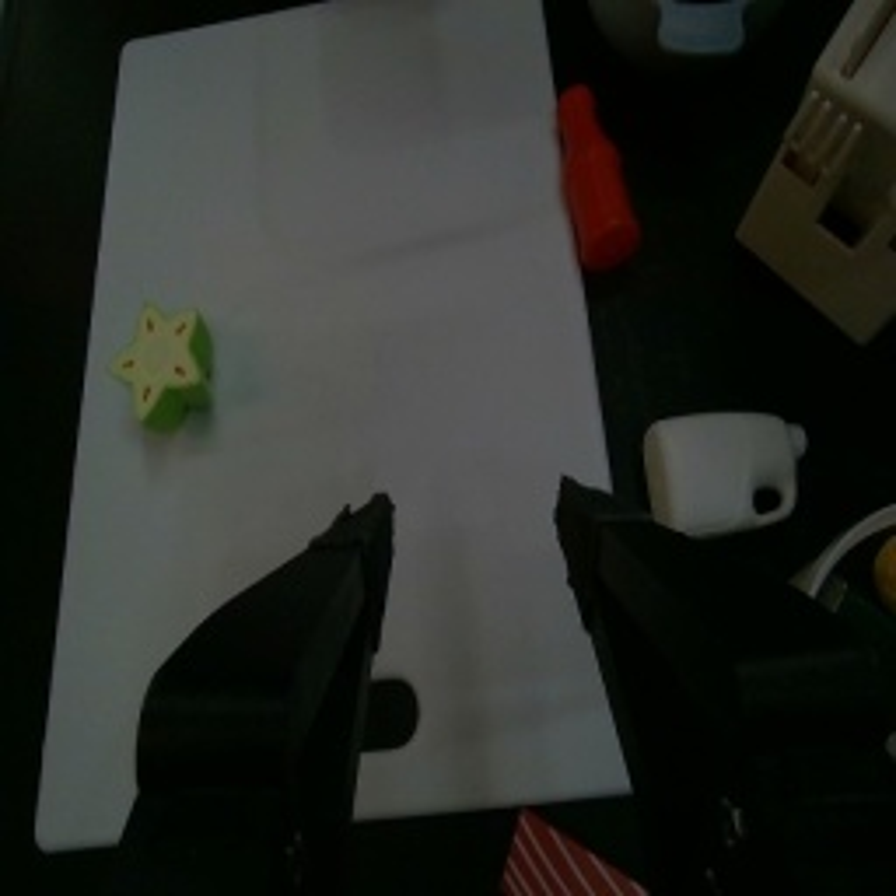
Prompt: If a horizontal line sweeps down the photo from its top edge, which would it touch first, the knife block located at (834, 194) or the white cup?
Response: the knife block

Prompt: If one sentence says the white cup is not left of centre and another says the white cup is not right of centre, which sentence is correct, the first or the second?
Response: the first

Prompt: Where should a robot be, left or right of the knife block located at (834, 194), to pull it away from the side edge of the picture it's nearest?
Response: left

